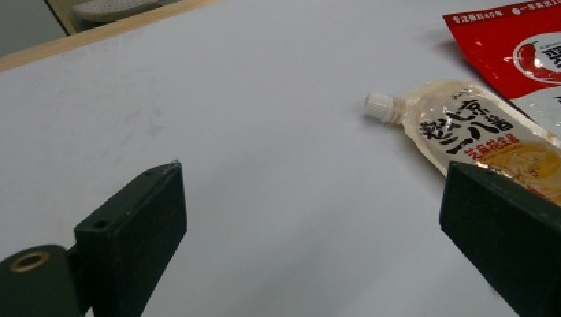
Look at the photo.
> Is the spouted pouch seen at (x=471, y=131) nearer to the point the photo was taken from than the point at (x=509, y=10)? Reply YES or NO.
YES
> Compute the depth of the point at (x=204, y=194) in camera coordinates. A rough figure will do.
about 8 inches
> How far is the point at (x=264, y=129) beyond the point at (x=411, y=207) as seen from the camera? A rough figure will do.
about 2 inches
> I'm trying to tell which is farther from the camera, the point at (x=160, y=197) or the point at (x=405, y=17).
the point at (x=405, y=17)
